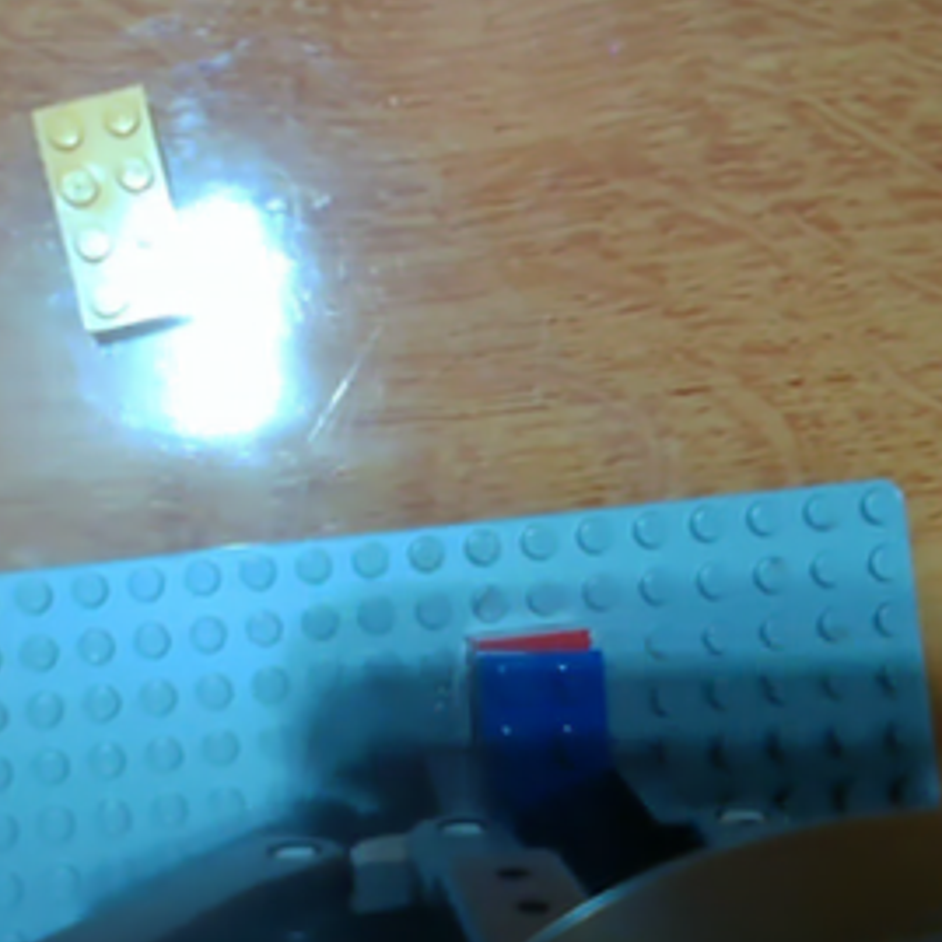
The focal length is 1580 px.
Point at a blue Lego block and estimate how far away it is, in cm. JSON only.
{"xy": [544, 695], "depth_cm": 20.7}
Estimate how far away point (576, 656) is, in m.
0.210
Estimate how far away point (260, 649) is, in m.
0.221
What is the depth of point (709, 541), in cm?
22.2
